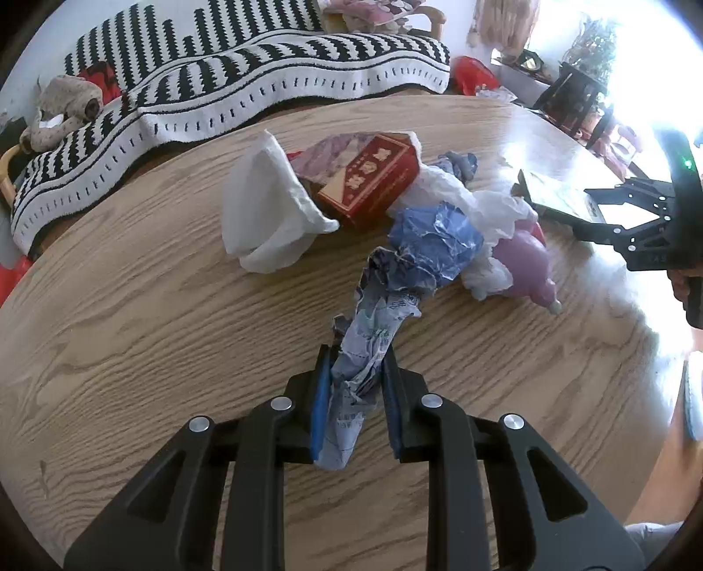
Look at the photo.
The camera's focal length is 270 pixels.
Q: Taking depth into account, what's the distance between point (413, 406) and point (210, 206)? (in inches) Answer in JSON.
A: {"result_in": 8.2}
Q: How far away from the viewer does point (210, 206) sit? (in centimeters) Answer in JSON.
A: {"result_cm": 19.5}
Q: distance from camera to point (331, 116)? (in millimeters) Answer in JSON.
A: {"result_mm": 281}
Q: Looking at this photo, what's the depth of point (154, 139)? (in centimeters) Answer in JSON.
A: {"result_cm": 46.4}
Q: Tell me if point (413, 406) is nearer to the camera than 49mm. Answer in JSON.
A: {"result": false}
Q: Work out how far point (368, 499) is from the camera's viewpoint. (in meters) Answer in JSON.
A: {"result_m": 0.096}
